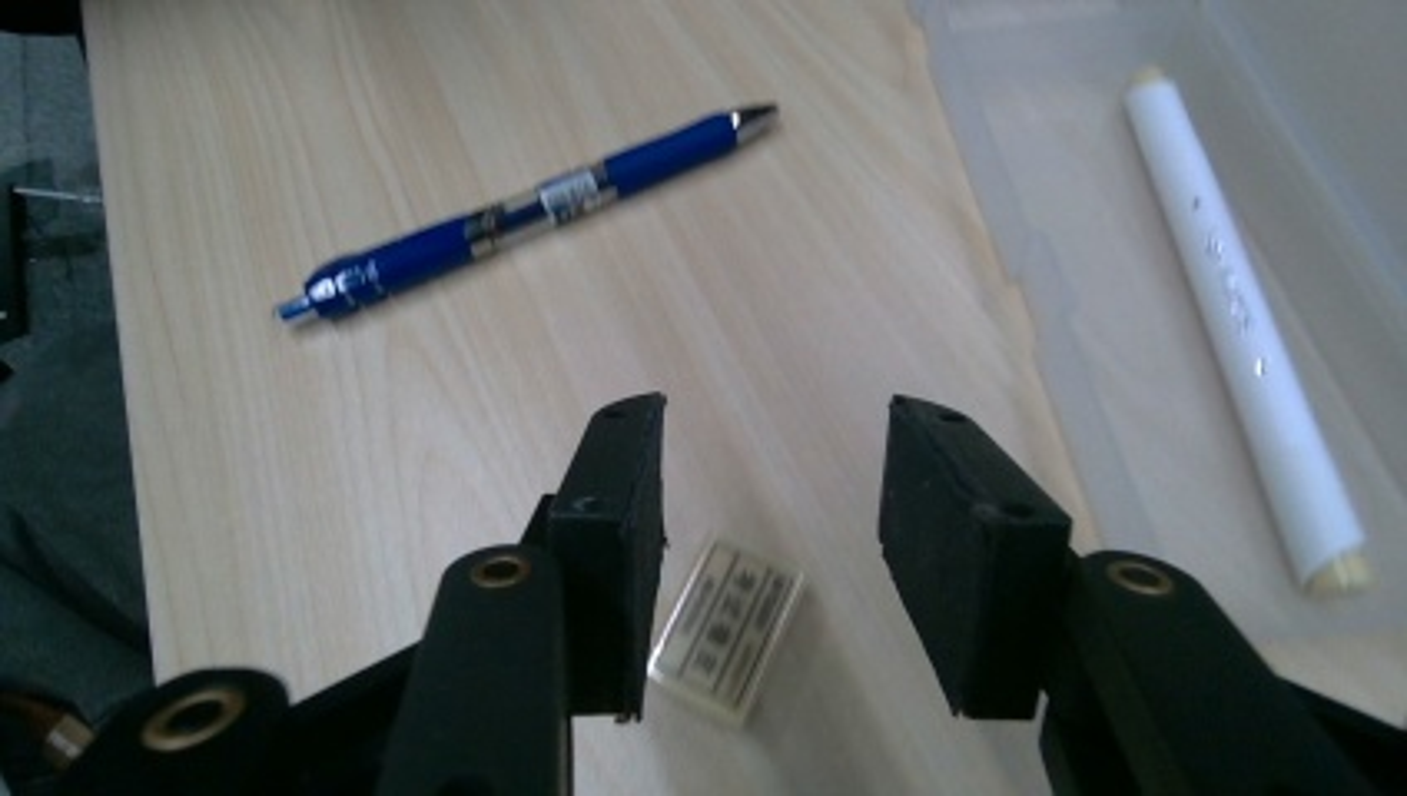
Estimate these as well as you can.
need width of the small eraser
[mm]
Answer:
21 millimeters.
What is the real-world size of the small eraser at its longest? [mm]
Answer:
30 millimeters.
How far does the table lie from the point of view of this shot? [mm]
Answer:
176 millimeters.
Which one is farther, camera-wise: the blue pen or the small eraser?
Answer:
The blue pen.
